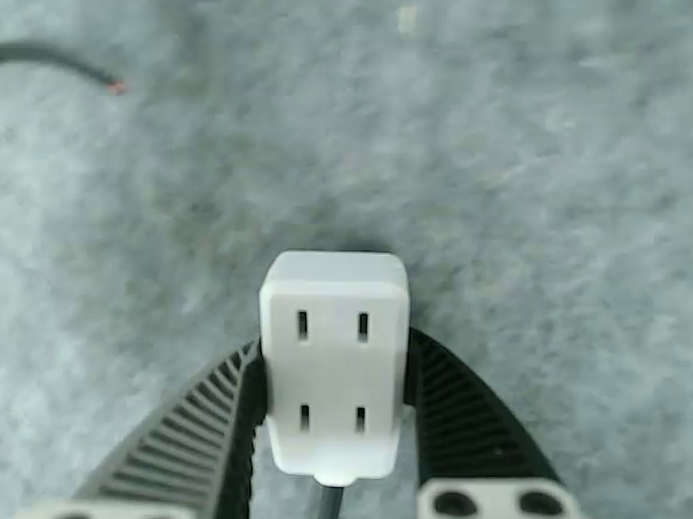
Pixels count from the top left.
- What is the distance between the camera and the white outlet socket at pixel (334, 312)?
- 10.8 cm
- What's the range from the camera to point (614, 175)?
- 11.8 cm
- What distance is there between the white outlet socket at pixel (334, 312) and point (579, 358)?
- 6.8 cm
